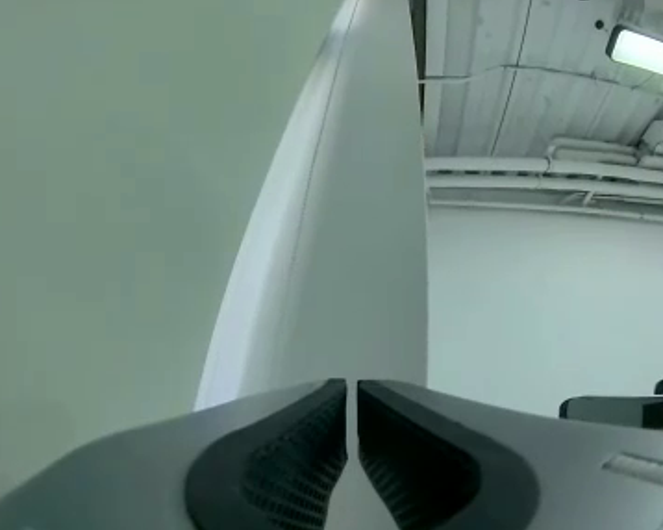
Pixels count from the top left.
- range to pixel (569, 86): 3.8 ft
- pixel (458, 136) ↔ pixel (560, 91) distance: 2.4 ft
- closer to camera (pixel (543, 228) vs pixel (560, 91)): pixel (560, 91)
